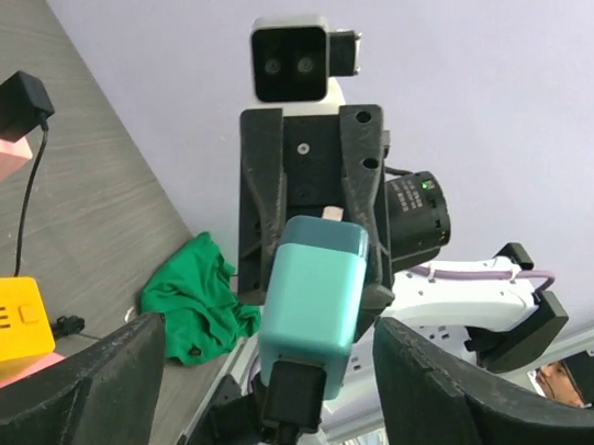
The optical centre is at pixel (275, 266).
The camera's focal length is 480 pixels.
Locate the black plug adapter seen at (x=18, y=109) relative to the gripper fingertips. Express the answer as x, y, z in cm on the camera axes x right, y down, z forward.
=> -20.6, -14.6, 23.2
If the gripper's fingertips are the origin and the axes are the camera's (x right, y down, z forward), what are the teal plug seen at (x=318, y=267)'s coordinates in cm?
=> 1.5, -1.7, -1.6
